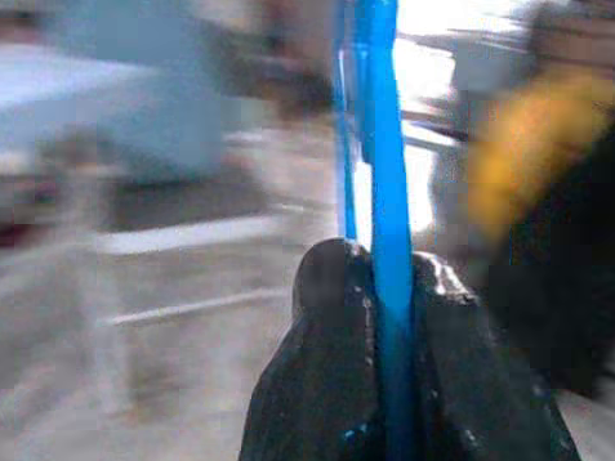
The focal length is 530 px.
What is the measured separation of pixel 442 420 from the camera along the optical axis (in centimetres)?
5.9

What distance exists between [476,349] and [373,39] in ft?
0.235

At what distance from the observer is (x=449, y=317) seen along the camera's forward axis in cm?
6.9

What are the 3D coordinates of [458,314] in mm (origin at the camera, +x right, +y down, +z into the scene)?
(21, 12, 70)

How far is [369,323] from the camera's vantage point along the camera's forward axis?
0.070m

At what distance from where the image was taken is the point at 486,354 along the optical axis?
0.208ft

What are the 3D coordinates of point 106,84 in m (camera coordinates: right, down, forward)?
(-0.282, -0.206, 0.761)

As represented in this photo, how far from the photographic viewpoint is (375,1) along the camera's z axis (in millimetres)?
111

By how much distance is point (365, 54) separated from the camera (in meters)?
0.109

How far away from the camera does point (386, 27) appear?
0.361 ft

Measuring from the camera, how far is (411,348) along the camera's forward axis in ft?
0.239

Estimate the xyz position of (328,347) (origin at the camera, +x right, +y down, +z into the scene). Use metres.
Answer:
(0.003, 0.015, 0.065)

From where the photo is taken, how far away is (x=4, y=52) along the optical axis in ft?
2.619
